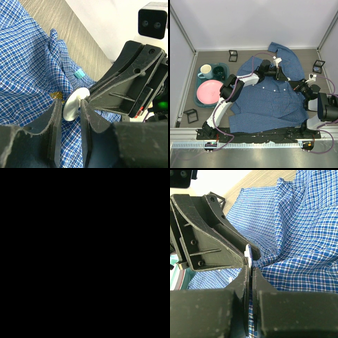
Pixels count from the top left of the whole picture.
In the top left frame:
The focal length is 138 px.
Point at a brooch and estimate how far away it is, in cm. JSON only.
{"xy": [75, 99], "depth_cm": 14.8}
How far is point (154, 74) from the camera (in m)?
0.18
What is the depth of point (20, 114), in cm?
18.4
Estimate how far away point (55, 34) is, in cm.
25.6
